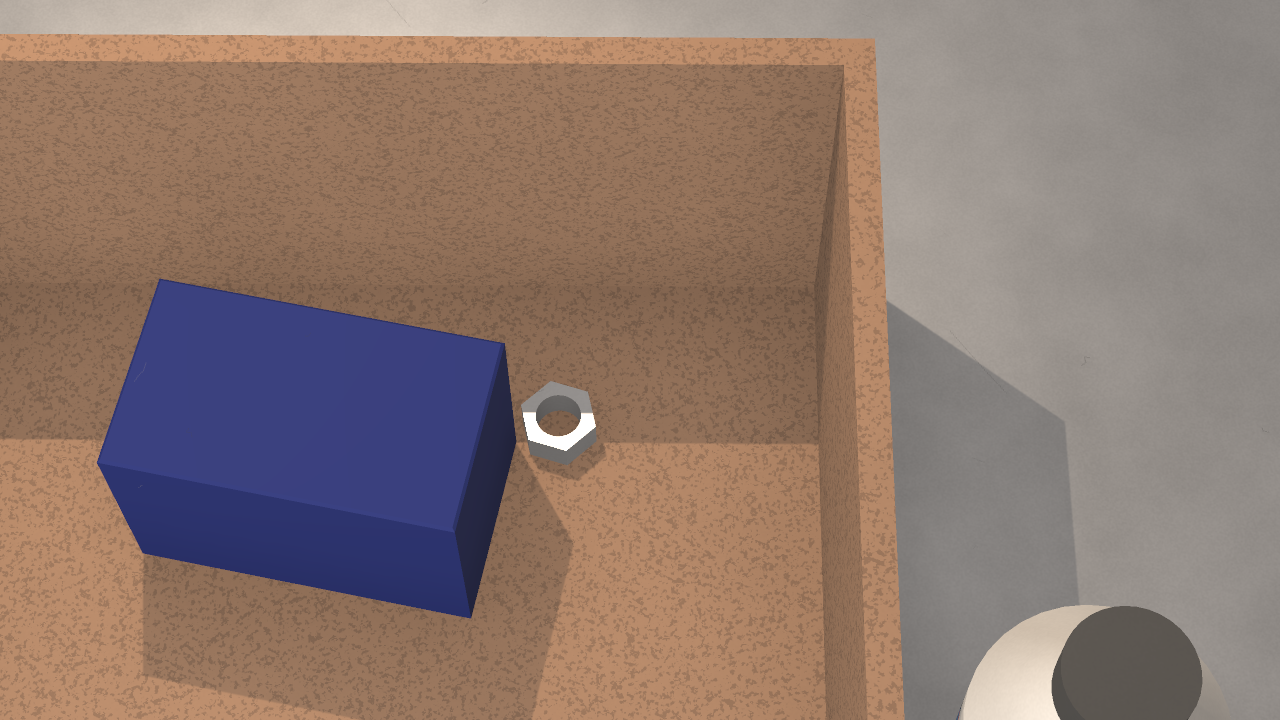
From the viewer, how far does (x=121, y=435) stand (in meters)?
0.61

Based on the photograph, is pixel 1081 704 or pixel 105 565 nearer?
pixel 1081 704

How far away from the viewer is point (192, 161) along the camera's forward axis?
636 millimetres

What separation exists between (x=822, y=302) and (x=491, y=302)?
0.10 meters

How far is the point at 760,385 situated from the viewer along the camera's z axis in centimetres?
68.3

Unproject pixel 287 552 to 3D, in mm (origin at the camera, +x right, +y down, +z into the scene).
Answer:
(-94, 51, 634)

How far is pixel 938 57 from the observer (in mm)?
736

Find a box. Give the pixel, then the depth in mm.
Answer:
[312,446], 605 mm

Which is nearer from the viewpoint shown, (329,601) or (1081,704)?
(1081,704)

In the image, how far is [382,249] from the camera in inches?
26.71

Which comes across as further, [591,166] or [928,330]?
[928,330]

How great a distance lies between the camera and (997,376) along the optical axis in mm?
687

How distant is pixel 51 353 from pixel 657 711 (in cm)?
20.6

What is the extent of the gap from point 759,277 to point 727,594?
0.10m

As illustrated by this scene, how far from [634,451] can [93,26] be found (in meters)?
0.22

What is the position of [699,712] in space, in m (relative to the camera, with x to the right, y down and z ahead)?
(0.016, 0.095, 0.639)

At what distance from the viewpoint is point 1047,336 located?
69.3cm

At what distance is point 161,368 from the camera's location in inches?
24.20
